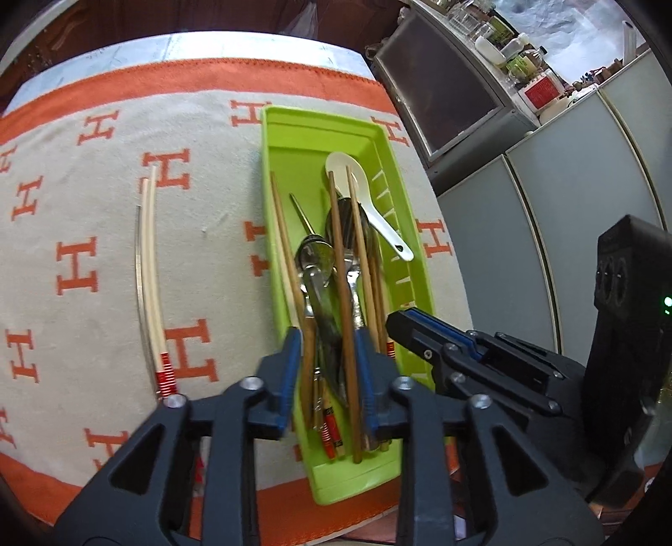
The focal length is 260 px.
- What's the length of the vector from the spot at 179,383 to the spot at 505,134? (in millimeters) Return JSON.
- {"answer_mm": 785}
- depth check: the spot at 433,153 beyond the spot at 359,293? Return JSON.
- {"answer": true}
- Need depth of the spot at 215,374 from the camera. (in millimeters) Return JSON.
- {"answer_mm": 157}
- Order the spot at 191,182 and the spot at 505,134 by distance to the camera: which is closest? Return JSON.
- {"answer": "spot at 191,182"}
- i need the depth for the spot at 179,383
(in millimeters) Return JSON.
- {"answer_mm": 145}
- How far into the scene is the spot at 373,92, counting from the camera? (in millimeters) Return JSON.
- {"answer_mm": 316}
